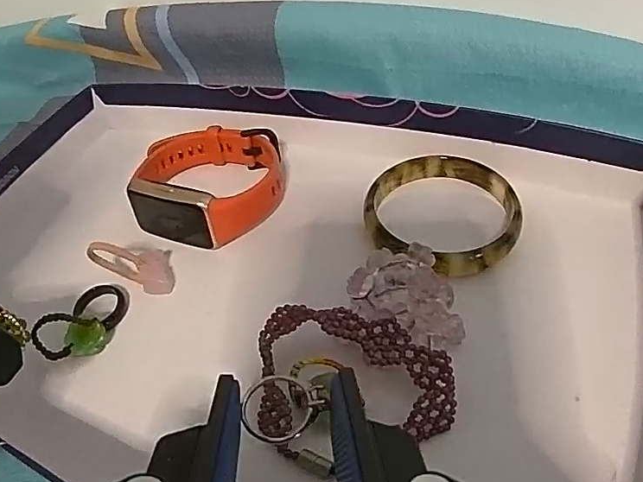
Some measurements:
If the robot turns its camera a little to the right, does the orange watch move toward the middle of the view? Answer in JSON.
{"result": "no"}
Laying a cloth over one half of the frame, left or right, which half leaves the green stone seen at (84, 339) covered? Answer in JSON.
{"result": "left"}
